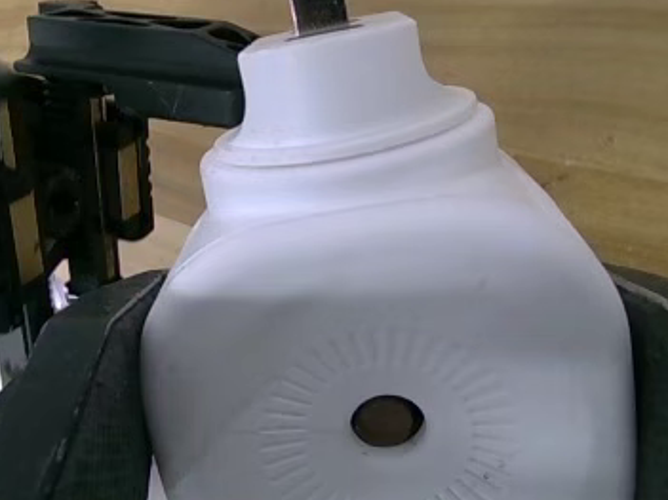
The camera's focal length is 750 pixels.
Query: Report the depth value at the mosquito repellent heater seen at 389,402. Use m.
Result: The z-distance from the camera to the mosquito repellent heater seen at 389,402 is 0.086 m.
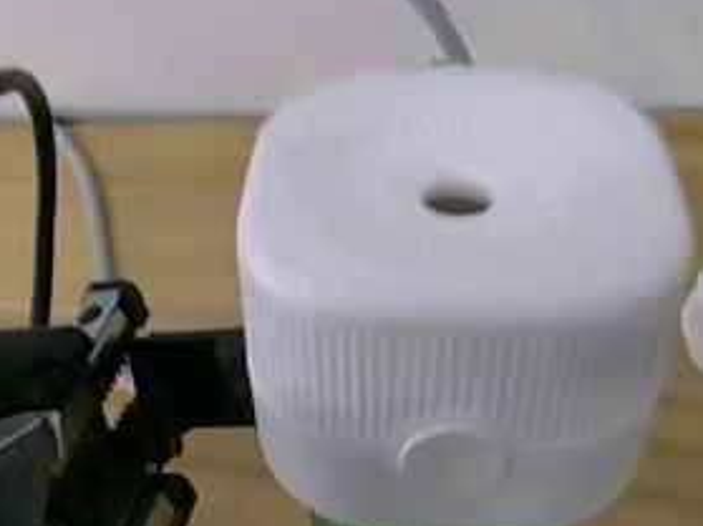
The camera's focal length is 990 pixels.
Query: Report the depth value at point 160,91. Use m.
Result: The z-distance from the camera to point 160,91 is 0.456 m.
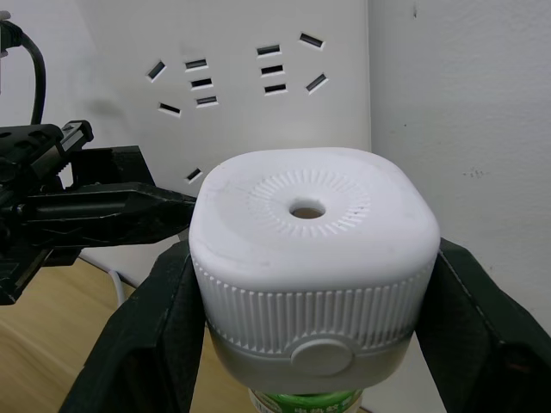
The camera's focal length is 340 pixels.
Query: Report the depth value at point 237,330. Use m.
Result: The z-distance from the camera to point 237,330 is 0.072 m.
